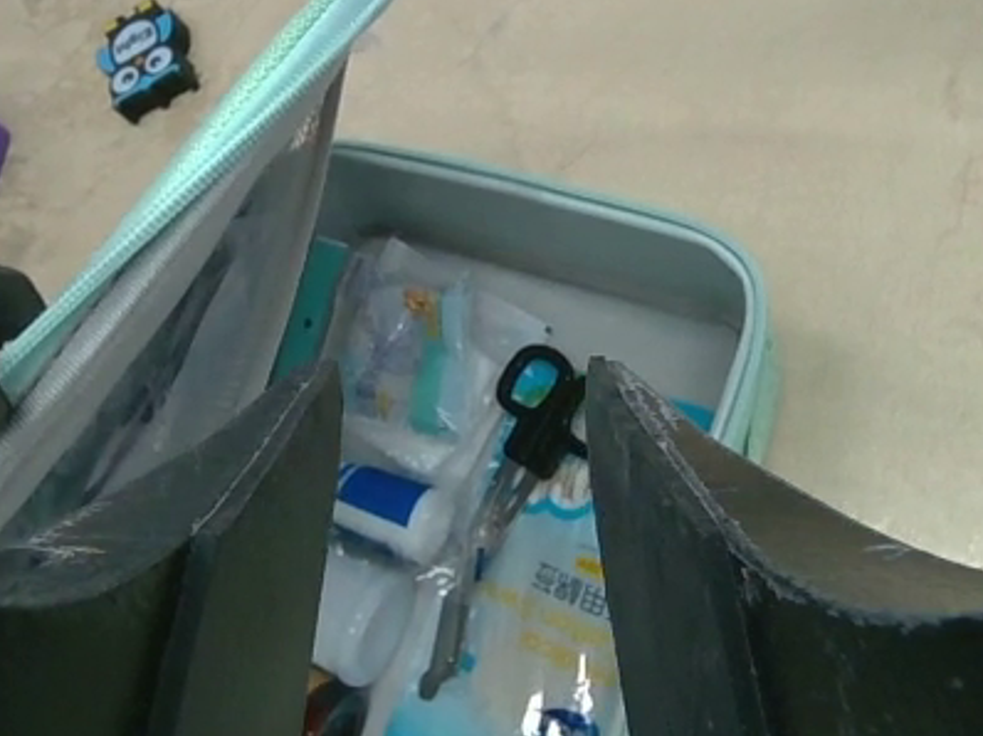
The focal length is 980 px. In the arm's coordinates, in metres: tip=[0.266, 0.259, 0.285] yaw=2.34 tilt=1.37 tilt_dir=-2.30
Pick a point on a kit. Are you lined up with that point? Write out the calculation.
Kit: pixel (460, 287)
Where the gripper would land if lowered vertically: (705, 615)
Error right in the picture ≈ -0.083 m
Error up in the picture ≈ 0.134 m
Picture right, in the arm's axes = (cos(yaw), sin(yaw)) = (cos(2.34), sin(2.34)) = (-0.696, 0.718)
Picture up, in the arm's axes = (-sin(yaw), cos(yaw)) = (-0.718, -0.696)
Move = error right · picture right + error up · picture up = -0.083 · (-0.696, 0.718) + 0.134 · (-0.718, -0.696) = (-0.038, -0.153) m
New position = tip + move = (0.266, 0.259) + (-0.038, -0.153) = (0.228, 0.106) m
Distance to move = √((-0.038)² + (-0.153)²) = 0.158 m
Lined up (within 0.02 m)? 0.158 ≥ 0.02, so no
